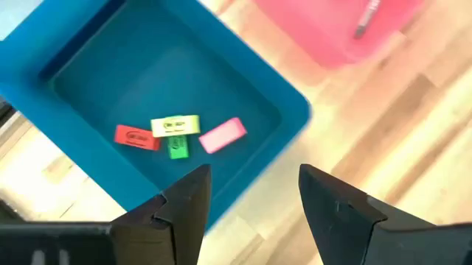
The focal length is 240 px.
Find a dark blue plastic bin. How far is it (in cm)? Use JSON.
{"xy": [295, 110], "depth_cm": 25.2}
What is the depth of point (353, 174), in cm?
28.6
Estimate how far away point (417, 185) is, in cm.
28.7
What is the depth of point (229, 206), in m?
0.223
